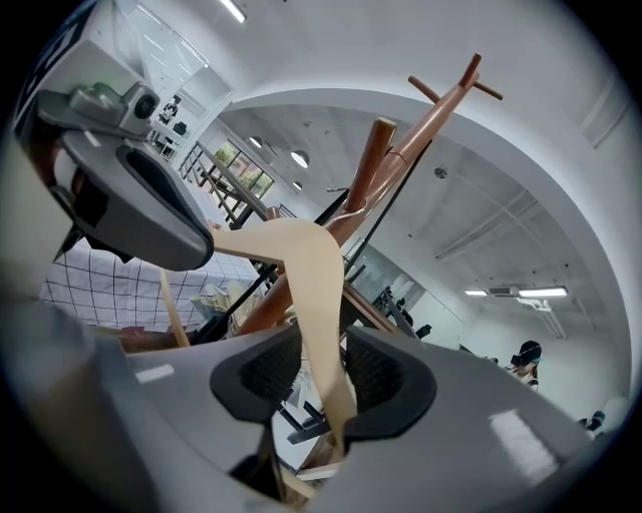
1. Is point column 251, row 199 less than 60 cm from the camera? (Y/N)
N.
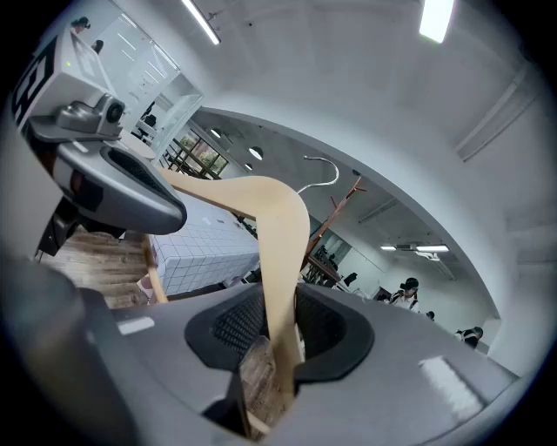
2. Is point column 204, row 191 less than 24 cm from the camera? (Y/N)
Y.
